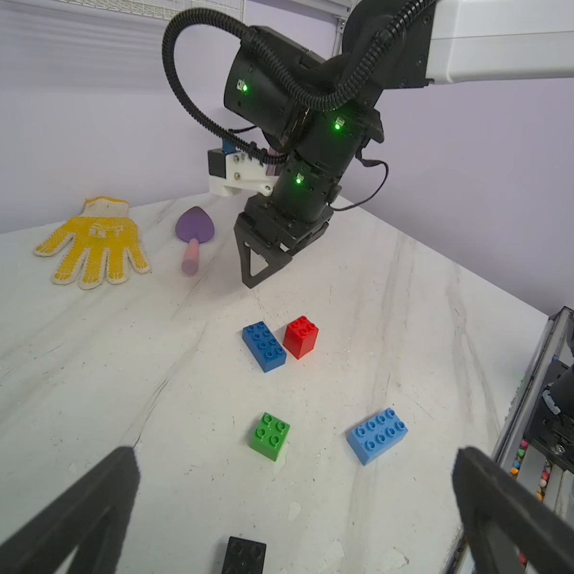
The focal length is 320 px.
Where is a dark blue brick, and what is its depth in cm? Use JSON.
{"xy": [267, 351], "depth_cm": 42.0}
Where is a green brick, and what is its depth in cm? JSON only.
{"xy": [270, 433], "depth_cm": 34.0}
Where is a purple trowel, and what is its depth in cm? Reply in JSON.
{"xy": [194, 230], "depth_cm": 61.7}
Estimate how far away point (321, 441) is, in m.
0.36
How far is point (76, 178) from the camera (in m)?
0.58
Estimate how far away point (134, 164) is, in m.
0.64
